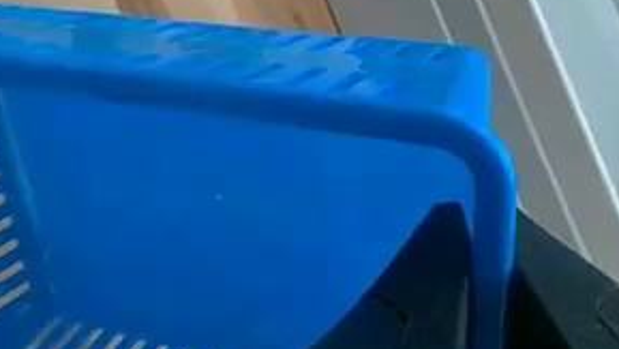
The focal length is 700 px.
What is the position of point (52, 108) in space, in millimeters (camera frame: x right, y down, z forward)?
(-59, -16, 171)

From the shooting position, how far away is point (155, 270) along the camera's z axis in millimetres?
180

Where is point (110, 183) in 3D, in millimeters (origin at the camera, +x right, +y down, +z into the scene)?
(-47, 2, 175)

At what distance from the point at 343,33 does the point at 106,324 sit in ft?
0.585

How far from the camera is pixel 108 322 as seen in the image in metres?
0.192

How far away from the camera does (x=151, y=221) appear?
0.175m

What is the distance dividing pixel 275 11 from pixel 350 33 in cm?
3.5

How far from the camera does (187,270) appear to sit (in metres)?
0.177

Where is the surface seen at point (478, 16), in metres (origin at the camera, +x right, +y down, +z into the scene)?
(0.061, -0.057, 0.243)

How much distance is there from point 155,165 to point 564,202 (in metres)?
0.143

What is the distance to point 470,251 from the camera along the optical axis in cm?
8.6

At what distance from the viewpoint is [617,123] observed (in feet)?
1.145

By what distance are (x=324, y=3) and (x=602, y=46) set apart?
0.503 feet

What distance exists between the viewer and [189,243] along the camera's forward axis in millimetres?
174

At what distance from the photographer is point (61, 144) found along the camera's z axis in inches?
6.86

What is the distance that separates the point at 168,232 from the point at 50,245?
34mm

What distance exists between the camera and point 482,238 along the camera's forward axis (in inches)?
3.14
